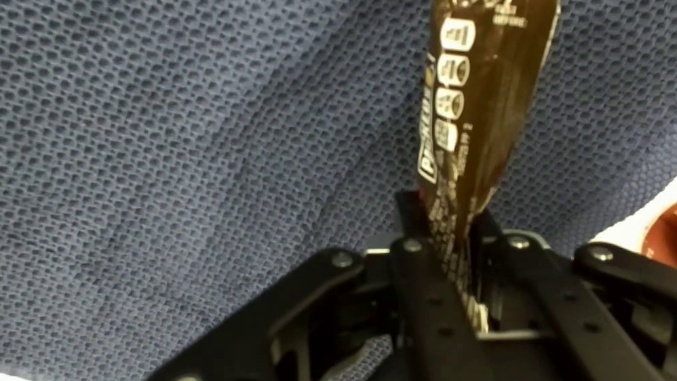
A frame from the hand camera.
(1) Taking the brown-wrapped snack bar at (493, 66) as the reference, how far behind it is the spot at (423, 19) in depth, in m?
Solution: 0.069 m
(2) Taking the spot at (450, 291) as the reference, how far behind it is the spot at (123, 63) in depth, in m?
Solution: 0.084 m
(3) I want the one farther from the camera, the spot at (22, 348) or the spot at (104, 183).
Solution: the spot at (22, 348)
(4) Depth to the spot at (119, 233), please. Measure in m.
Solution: 0.221 m
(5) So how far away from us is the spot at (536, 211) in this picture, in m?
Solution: 0.230 m
